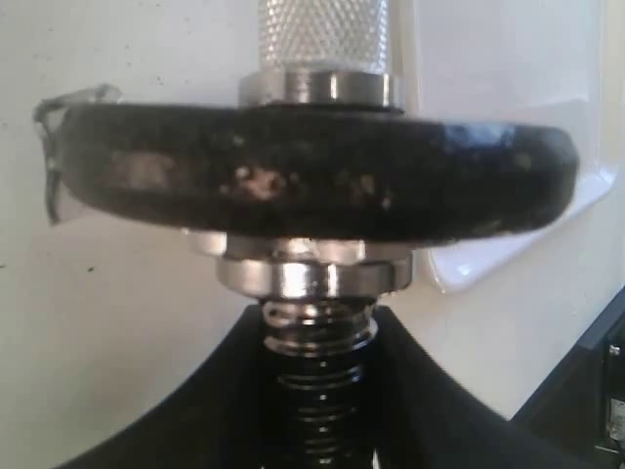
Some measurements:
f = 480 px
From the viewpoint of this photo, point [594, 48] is 35.2 cm away.
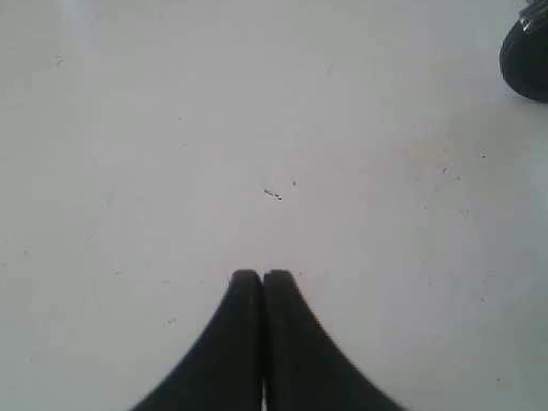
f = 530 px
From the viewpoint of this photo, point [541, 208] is 30.4 cm away.
